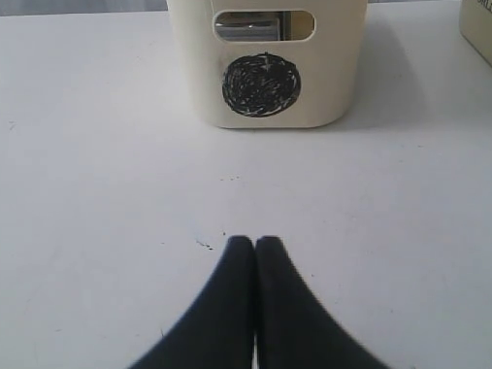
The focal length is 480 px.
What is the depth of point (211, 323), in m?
0.078
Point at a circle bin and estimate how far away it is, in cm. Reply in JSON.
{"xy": [293, 82], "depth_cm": 40.4}
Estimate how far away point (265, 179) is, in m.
0.386
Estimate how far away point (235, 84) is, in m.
0.409
